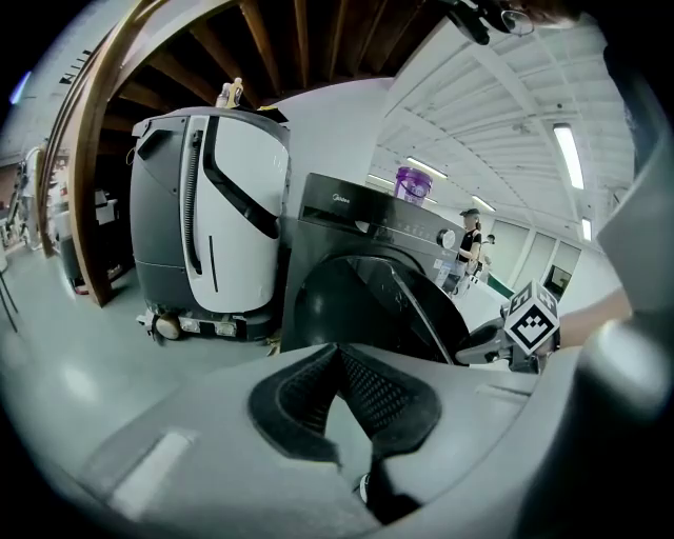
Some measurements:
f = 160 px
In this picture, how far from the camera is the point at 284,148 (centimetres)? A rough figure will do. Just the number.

53

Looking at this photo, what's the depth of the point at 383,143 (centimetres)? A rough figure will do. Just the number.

319

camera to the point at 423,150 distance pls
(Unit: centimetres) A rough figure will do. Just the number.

277

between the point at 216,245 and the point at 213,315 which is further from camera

point at 213,315

